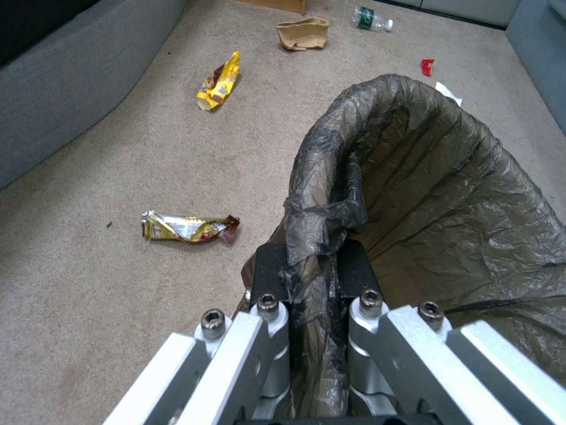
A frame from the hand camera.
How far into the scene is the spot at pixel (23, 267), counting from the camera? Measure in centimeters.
50.4 centimeters
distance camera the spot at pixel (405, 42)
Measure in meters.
1.160 meters
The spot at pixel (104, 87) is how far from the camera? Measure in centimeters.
70.5 centimeters
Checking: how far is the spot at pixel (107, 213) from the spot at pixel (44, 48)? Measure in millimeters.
271 millimeters
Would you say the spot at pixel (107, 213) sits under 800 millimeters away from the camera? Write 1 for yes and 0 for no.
1
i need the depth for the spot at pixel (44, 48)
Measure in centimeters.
56.2 centimeters
